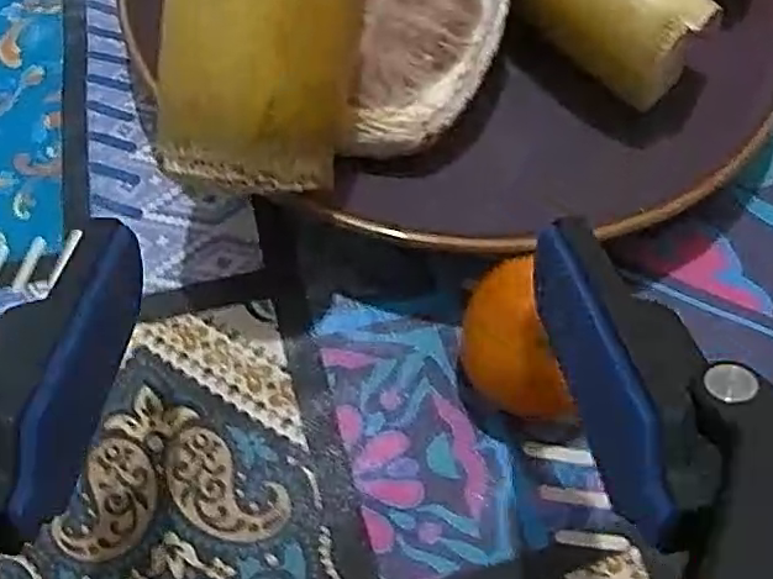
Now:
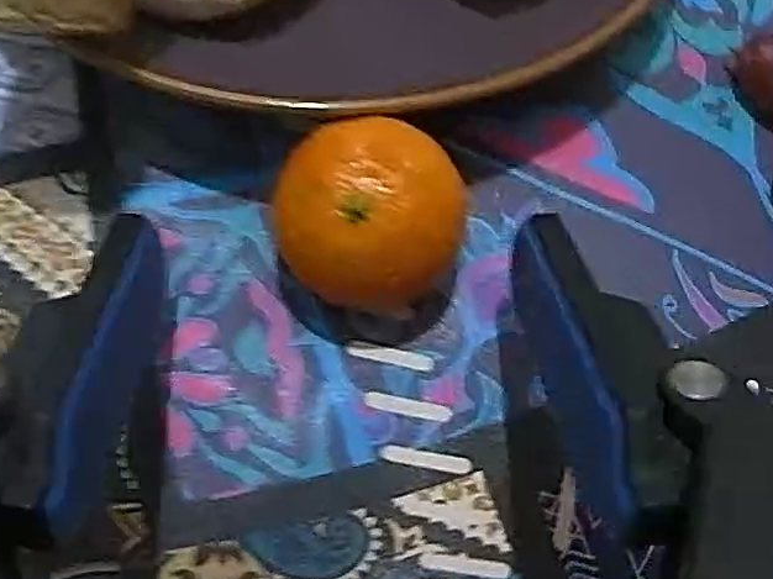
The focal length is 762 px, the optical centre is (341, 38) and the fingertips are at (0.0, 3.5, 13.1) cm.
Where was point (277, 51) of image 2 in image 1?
[449, 185]
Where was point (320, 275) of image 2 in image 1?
[511, 393]
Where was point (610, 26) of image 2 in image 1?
[740, 155]
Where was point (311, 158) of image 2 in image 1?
[494, 291]
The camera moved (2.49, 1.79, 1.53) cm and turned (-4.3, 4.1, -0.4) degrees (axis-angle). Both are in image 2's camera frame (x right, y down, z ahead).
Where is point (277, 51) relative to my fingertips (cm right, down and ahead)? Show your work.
Match in image 1: (449, 185)
Lens distortion: small
With the camera's turn undone = (449, 185) rotated by (4.3, -4.1, 0.4) degrees = (392, 126)
Shift in x = 392 − 277 = 115 px
Pixels from centre = 392 − 341 = 51 px
Depth = (focal length × move right − pixels from centre × move ahead) ÷ shift = (762 × 2.49 − 51 × 1.53) ÷ 115 = (1897.38 − 78.03) ÷ 115 = 1819.35 ÷ 115 = 15.8 cm
Right of the camera = (x − centre x) × depth ÷ focal length = (277 − 341) × 15.8 ÷ 762 = -1.3 cm
Down from the camera = (y − centre y) × depth ÷ focal length = (51 − 38) × 15.8 ÷ 762 = 0.3 cm
From the fingertips = (right, down, depth) − fingertips = (-1.3, 0.3, 15.8) − (0.0, 3.5, 13.1) = (-1.3, -3.2, 2.7) cm
Between the fingers? no
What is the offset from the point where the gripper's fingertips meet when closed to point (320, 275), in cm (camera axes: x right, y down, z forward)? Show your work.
Match in image 1: (511, 393)
Lens distortion: too large to triangulate
Depth by eye ≈ 11.9 cm
Right of the camera ≈ -0.3 cm
Down from the camera ≈ 3.9 cm
From the fingertips = (right, down, depth) − fingertips = (-0.3, 3.9, 11.9) − (0.0, 3.5, 13.1) = (-0.3, 0.4, -1.2) cm
Between the fingers? yes
